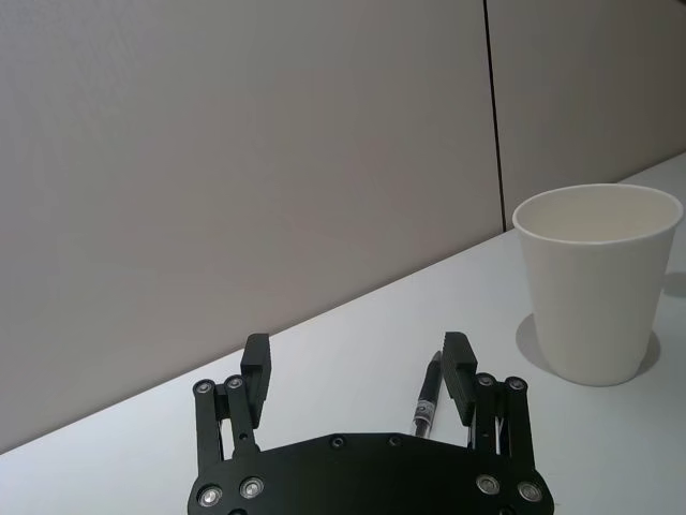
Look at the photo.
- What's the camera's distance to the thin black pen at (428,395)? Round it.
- 12 inches
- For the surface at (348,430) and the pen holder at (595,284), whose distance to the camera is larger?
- The surface at (348,430)
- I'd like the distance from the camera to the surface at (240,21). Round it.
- 13 inches
